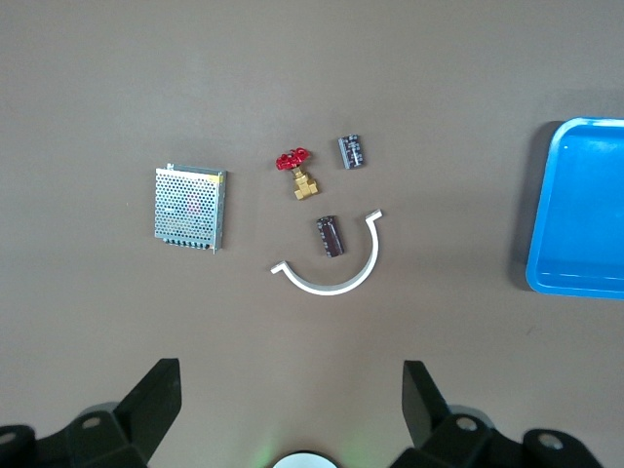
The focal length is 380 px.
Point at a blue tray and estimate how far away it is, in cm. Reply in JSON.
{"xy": [577, 244], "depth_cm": 59.2}
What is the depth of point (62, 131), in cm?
60.7
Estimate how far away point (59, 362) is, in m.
0.70
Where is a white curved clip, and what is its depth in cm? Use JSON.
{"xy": [322, 290], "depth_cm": 62.1}
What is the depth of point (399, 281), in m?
0.63
